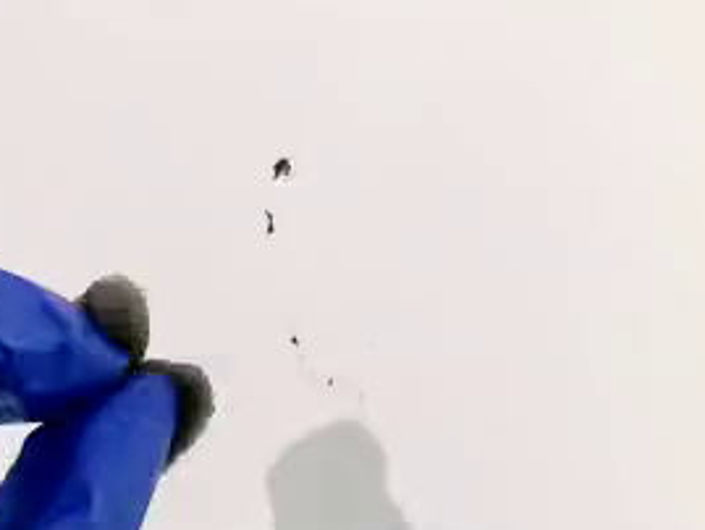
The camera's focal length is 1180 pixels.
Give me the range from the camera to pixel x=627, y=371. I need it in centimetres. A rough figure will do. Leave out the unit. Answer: 13
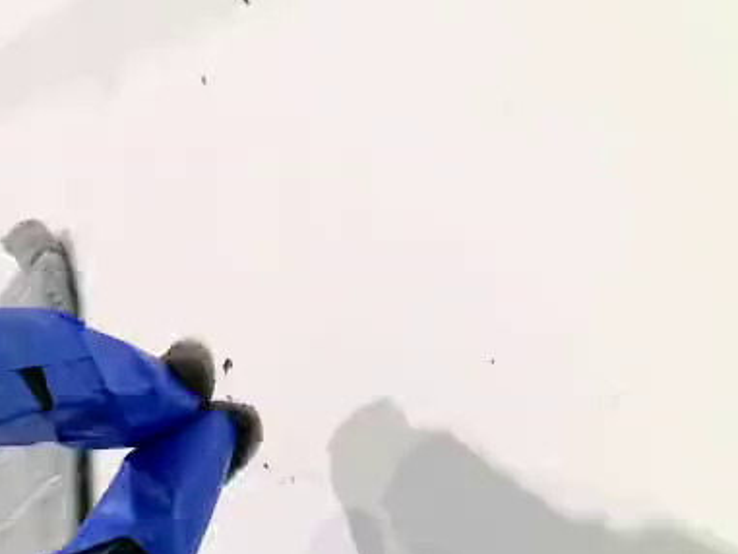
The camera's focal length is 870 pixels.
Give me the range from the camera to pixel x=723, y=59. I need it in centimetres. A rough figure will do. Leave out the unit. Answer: 11
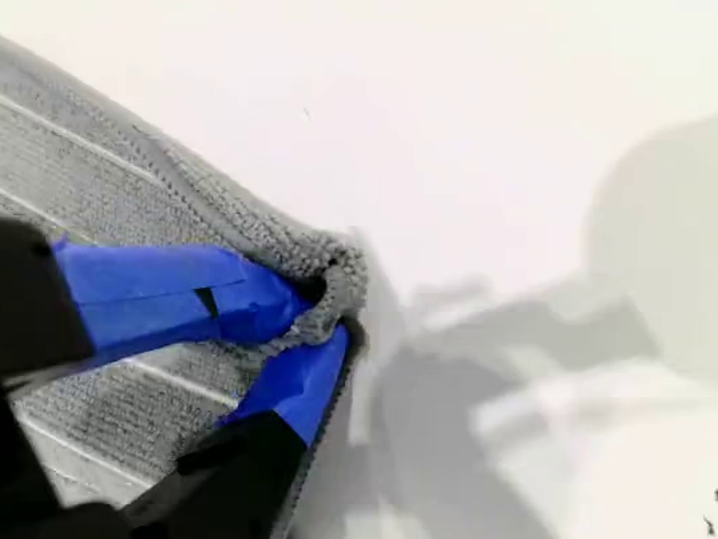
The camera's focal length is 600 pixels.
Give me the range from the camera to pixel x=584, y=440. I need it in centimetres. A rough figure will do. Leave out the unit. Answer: 14
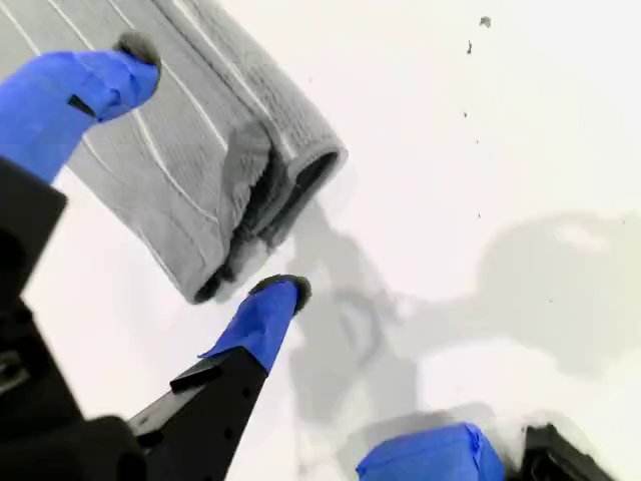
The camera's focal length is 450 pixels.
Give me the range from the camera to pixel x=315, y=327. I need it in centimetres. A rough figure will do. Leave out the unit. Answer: 22
